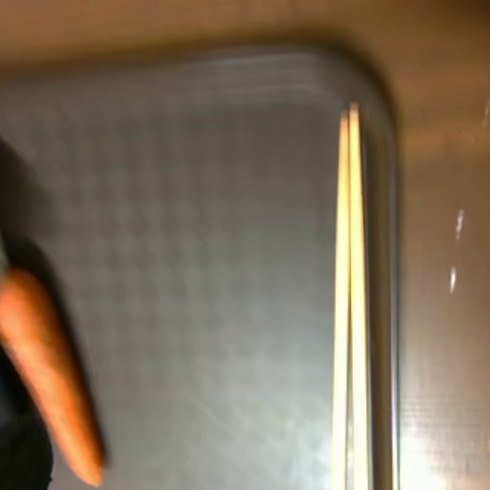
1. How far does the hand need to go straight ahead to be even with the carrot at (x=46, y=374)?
~14.9 centimetres
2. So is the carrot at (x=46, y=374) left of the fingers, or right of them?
Left
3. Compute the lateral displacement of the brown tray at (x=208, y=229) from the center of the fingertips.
Left 3.9 centimetres
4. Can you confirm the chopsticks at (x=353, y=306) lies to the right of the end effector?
Yes
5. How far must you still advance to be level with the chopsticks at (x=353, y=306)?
~15.3 centimetres
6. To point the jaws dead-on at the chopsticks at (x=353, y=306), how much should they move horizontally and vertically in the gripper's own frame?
Right 3.7 centimetres and down 5.0 centimetres
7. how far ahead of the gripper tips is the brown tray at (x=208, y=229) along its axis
~17.5 centimetres
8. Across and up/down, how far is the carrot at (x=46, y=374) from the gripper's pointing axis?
Left 12.8 centimetres and down 9.1 centimetres
